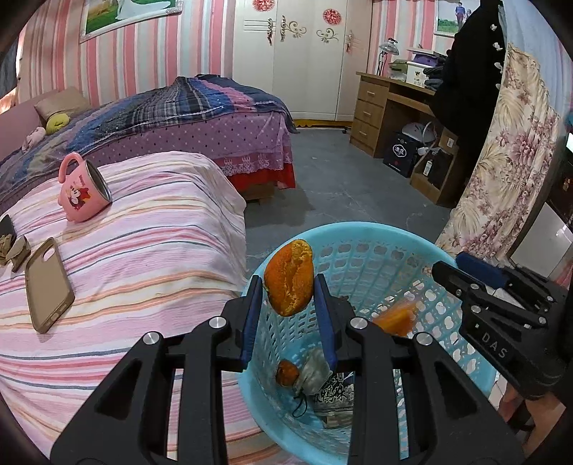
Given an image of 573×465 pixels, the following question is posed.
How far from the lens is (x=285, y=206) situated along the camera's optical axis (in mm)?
1118

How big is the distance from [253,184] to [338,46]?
2.087 m

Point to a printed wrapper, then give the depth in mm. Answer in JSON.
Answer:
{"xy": [335, 393], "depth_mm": 231}

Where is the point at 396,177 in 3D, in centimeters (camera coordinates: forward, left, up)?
(152.7, -84.5, 38.8)

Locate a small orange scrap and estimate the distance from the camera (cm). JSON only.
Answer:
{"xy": [287, 372], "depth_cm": 28.6}

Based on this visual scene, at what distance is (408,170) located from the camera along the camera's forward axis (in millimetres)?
1507

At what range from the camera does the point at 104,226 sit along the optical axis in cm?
21.0

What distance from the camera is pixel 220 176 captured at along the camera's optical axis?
1.449ft

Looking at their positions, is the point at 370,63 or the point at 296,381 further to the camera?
the point at 370,63

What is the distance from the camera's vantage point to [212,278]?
0.193 metres

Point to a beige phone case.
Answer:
[48,284]

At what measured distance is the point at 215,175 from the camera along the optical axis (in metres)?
0.421

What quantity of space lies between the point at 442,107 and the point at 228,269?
139.6 centimetres

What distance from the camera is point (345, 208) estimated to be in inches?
45.15

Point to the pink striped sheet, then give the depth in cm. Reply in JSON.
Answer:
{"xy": [143, 250], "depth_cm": 18.8}

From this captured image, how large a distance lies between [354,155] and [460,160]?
91.0cm

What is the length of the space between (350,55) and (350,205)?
2006mm

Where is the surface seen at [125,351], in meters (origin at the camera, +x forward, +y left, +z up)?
(0.116, 0.123, -0.095)

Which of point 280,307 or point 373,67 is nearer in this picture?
point 280,307

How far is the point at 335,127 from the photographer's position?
2412 millimetres
